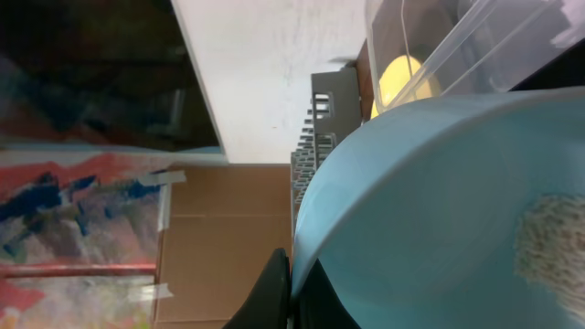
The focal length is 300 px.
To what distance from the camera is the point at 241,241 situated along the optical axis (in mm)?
1167

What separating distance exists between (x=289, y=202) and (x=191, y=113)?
0.521 m

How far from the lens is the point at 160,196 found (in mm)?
1189

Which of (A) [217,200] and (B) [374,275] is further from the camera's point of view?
(A) [217,200]

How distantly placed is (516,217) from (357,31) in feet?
1.683

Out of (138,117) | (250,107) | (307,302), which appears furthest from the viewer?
(138,117)

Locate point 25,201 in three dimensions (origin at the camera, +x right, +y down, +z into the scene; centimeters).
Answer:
(-102.3, 14.9, 113.5)

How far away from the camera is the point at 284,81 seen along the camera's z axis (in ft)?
2.374

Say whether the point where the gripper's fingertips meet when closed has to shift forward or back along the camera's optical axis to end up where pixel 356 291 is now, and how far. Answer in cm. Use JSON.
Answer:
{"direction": "forward", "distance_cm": 5.1}

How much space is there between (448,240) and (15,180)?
5.006 ft

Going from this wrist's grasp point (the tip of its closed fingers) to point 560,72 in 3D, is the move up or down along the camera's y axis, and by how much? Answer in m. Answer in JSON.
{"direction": "up", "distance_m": 0.086}

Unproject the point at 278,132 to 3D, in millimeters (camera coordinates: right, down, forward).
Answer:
(-38, -101, 976)

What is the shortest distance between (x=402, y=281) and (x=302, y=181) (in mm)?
892

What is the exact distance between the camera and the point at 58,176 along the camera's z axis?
1171 mm

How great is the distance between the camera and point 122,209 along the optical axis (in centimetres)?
116.1

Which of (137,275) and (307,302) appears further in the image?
(137,275)

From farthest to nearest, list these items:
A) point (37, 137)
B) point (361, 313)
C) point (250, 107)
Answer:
point (37, 137) → point (250, 107) → point (361, 313)

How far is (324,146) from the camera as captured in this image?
0.587 metres

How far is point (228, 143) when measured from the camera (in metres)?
1.091

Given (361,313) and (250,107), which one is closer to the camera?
(361,313)

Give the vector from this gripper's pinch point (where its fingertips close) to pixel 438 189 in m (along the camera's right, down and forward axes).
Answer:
(0.069, -0.022, 0.043)

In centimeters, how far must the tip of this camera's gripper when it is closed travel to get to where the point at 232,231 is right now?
113.0

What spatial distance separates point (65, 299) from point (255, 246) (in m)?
0.701

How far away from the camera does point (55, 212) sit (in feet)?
3.728

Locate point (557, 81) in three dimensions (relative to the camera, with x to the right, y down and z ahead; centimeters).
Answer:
(15.7, -4.8, 17.2)

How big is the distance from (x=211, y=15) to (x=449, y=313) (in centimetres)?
57.1

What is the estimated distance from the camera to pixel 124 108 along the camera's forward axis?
0.998 meters
